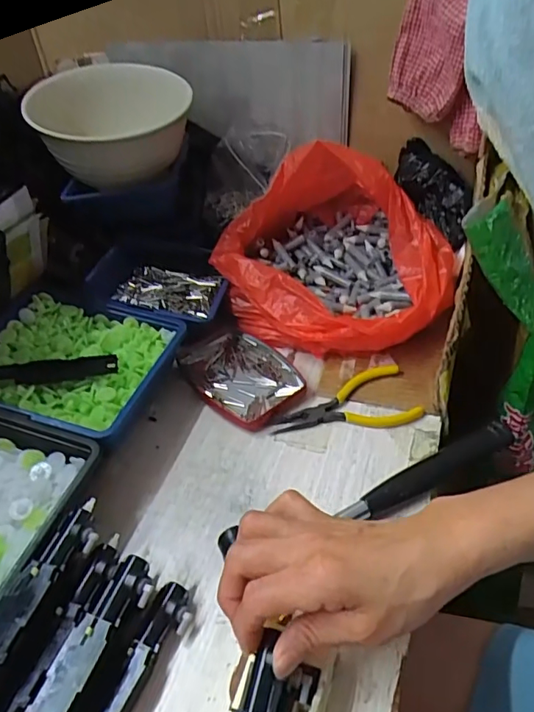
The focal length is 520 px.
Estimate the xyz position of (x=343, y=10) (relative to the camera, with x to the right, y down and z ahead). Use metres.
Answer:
(0.080, -0.363, 0.551)

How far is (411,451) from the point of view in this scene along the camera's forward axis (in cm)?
41.2

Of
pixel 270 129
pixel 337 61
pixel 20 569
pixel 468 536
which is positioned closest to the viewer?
pixel 468 536

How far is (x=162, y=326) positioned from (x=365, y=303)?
8.04 inches

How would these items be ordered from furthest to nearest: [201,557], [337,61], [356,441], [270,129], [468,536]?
[270,129], [337,61], [356,441], [201,557], [468,536]

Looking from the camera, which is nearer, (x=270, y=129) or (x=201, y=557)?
(x=201, y=557)

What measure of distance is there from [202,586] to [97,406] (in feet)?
0.540

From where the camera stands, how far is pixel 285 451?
0.426m

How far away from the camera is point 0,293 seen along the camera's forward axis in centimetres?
46.3

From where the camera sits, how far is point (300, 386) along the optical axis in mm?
468

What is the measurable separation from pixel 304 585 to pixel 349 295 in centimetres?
35.9

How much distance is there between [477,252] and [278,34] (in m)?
0.378

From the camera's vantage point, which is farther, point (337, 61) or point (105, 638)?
point (337, 61)

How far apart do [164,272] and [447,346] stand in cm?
31.4

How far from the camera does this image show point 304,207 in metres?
0.616

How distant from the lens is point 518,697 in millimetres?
385

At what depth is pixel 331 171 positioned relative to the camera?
0.535 m

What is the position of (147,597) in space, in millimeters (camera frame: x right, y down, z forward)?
(-72, 145, 314)

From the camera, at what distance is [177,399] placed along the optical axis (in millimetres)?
477

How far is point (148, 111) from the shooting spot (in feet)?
1.853

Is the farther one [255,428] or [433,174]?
[433,174]

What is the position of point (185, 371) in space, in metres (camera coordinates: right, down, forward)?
(-0.078, 0.015, 0.504)

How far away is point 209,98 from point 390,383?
399 mm
